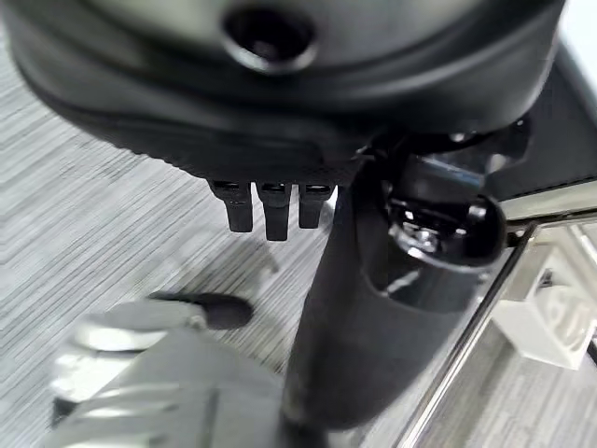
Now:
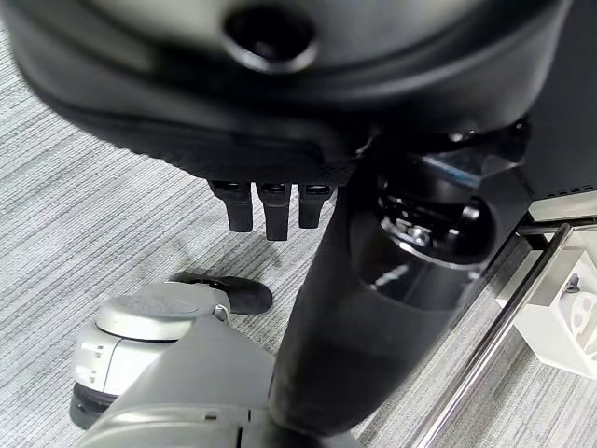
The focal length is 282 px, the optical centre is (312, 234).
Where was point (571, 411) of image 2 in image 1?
[556, 403]
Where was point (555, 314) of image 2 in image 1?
[531, 308]
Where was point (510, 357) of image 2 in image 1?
[492, 352]
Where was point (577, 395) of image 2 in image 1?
[562, 387]
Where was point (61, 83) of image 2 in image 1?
on the gripper
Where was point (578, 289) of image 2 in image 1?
[552, 283]
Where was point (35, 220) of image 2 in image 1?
[25, 234]
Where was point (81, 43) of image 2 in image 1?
on the gripper
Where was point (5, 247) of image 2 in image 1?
out of view
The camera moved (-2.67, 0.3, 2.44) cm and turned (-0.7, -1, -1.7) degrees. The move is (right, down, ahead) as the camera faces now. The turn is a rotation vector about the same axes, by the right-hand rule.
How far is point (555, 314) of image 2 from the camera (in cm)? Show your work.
Match in image 1: (531, 308)
Lens distortion: small
Corrected for the turn = (531, 308) rotated by (0.7, 1, 1.7) degrees = (536, 312)
Parallax in x = 536 - 555 = -19 px
Pixels from centre = 536 - 312 = 224 px
Depth = (focal length × move right - pixels from centre × move ahead) / parallax = (282 × (-2.67) - 224 × 2.44) / (-19) = (-752.94 - 546.56) / (-19) = -1299.5 / (-19) = 68.4 cm
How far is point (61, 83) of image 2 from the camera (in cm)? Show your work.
Match in image 1: it moves with the camera, so can't triangulate
Depth ≈ 5.1 cm
